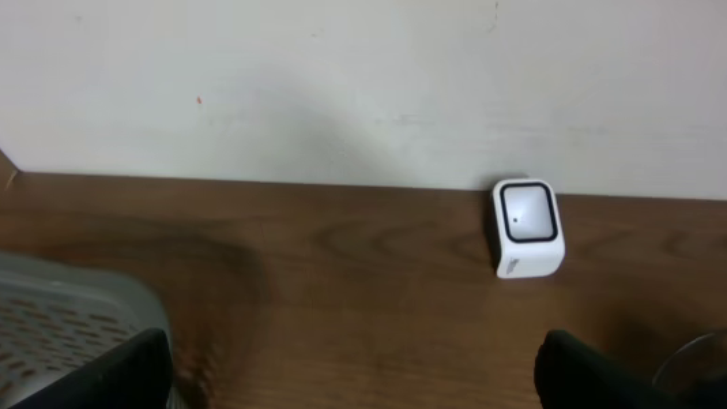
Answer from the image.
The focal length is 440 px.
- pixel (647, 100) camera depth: 568 millimeters
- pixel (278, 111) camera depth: 605 millimeters
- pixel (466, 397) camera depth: 552 millimeters
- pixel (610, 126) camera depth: 609 millimeters
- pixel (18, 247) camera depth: 650 millimeters
